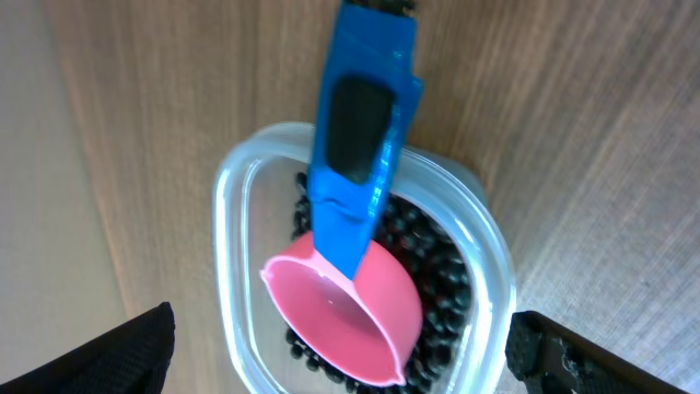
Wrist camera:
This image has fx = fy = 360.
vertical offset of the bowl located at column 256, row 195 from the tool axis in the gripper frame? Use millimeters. Up by 9 mm.
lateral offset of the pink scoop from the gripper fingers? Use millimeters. Right by 4 mm.
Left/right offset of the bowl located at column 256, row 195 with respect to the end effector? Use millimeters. Left by 39 mm.
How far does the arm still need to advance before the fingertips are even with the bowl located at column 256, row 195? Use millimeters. 66 mm.
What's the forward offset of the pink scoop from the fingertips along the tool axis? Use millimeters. 61 mm.
